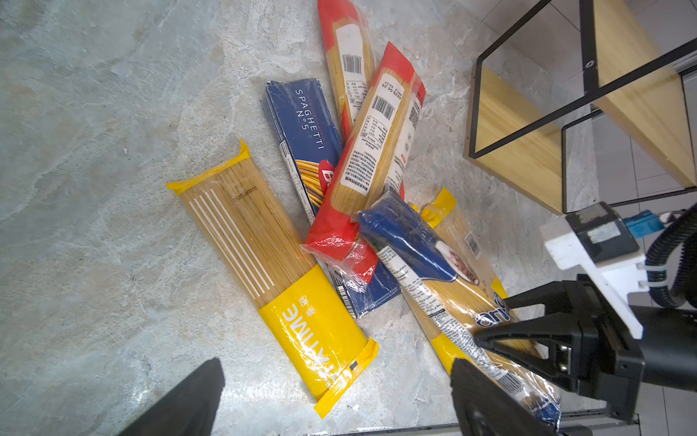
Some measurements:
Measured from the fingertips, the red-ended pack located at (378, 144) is 0.244 metres away.
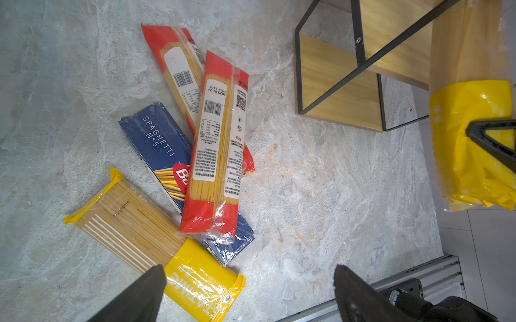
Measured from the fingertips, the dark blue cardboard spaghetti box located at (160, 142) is 0.249 metres away.
